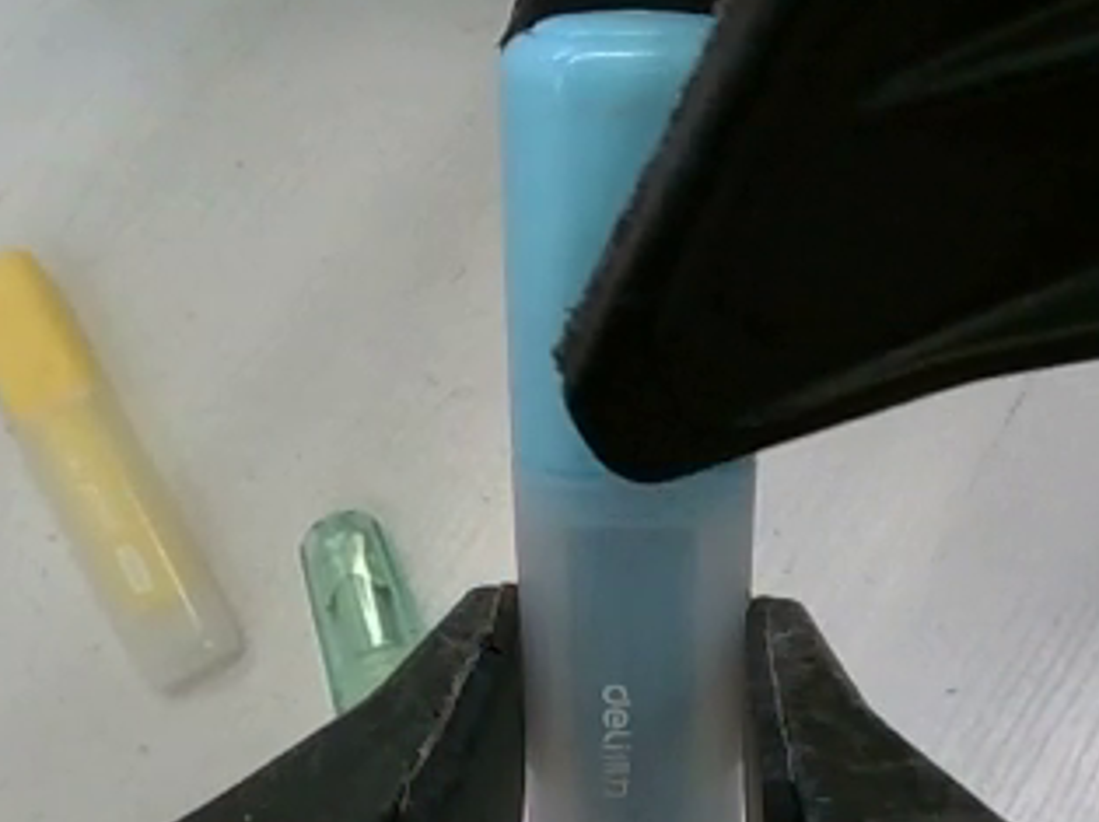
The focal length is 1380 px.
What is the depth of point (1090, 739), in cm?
33.7
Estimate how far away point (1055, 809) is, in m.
0.332
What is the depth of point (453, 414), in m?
0.353
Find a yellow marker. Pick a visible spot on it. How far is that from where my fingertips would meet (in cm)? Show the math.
Where the fingertips would meet: pixel (641, 629), depth ≈ 14.9 cm
Yellow marker: pixel (169, 610), depth ≈ 32.9 cm
Forward = object depth − fingertip depth = 32.9 − 14.9 = 18.0 cm
Right of the fingertips ≈ -12.0 cm
Down from the fingertips ≈ 1.6 cm
Straight-line distance = √(forward² + right² + down²) = √(18.0² + (-12.0)² + 1.6²) = 21.7 cm
